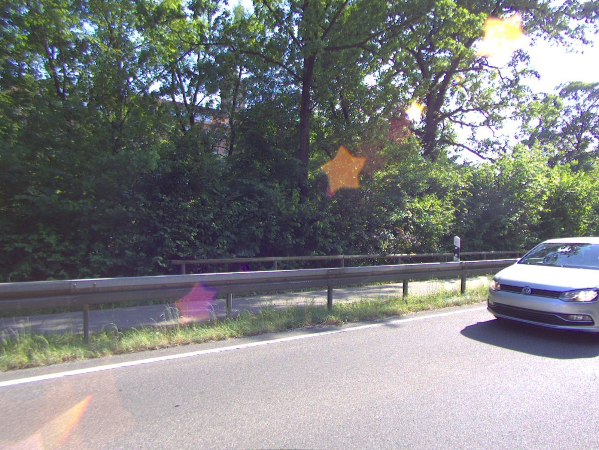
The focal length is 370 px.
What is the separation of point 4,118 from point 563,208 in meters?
25.2

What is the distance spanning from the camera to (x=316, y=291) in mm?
8889

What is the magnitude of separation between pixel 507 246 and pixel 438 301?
10.0 m

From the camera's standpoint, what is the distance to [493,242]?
1547cm

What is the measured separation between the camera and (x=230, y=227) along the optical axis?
9.56 m

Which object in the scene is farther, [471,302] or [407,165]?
[407,165]

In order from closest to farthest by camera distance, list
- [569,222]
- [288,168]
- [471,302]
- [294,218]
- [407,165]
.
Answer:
1. [471,302]
2. [294,218]
3. [288,168]
4. [407,165]
5. [569,222]

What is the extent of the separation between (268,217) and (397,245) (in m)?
4.57

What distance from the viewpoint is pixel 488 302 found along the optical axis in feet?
25.4

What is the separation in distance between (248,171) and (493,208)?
34.6ft

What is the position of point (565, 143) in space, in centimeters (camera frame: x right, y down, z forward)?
(2384, -698, 3391)

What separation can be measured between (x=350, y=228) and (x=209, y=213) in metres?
5.26

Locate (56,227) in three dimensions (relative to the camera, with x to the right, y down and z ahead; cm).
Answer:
(-494, 6, 734)

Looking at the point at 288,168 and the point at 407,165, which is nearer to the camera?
the point at 288,168

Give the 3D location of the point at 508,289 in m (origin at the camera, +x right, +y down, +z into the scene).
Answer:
(5.13, 1.53, 9.24)

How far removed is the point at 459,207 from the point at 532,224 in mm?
4910

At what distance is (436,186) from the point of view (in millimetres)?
16633

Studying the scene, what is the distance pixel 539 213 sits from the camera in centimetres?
1818

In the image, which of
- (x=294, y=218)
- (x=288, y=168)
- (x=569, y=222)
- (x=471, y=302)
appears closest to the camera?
(x=471, y=302)

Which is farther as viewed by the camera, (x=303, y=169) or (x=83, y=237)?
(x=303, y=169)

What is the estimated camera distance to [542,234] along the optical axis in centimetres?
1724

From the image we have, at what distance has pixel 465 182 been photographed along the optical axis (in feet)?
52.5

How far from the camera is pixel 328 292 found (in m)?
8.74
